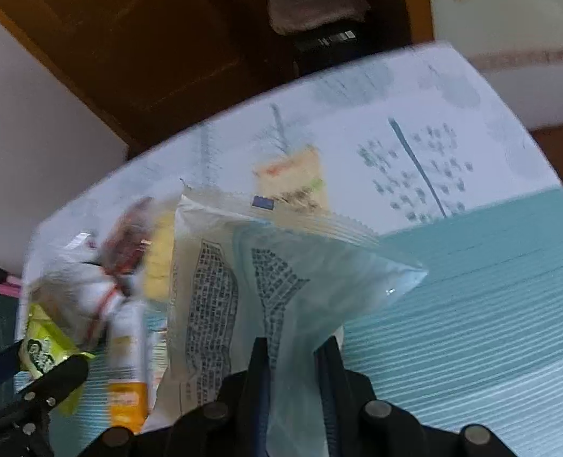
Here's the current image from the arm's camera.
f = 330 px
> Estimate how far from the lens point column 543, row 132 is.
0.875 meters
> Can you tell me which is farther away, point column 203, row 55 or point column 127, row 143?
point column 127, row 143
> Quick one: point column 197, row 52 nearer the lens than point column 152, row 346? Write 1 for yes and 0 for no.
0
